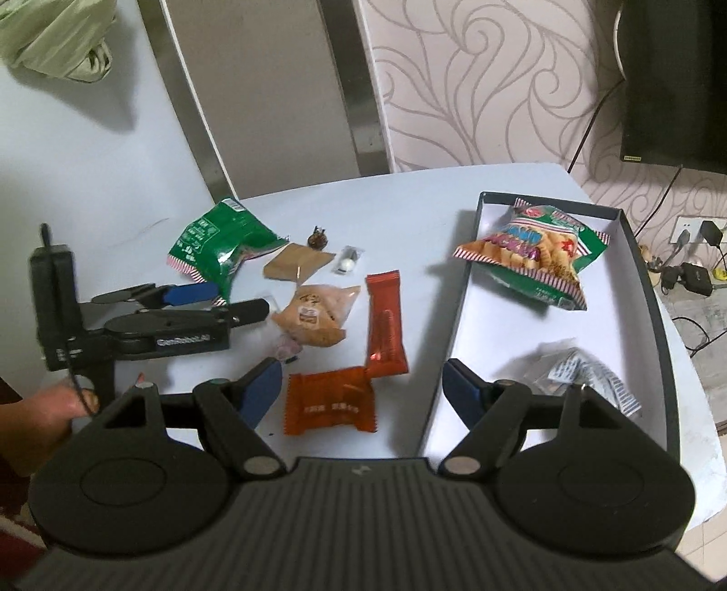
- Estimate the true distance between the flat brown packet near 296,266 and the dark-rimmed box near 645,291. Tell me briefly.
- Best guess: 0.340 m.
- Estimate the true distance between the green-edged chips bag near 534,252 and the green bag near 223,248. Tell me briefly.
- Best guess: 0.307 m.
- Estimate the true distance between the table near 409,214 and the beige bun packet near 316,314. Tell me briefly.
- Best guess: 0.211 m.
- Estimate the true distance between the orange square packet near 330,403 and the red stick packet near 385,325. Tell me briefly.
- Best guess: 0.081 m.
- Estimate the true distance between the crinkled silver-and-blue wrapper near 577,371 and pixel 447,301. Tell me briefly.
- Best guess: 0.144 m.
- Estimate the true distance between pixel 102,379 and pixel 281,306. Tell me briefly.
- Best guess: 0.198 m.
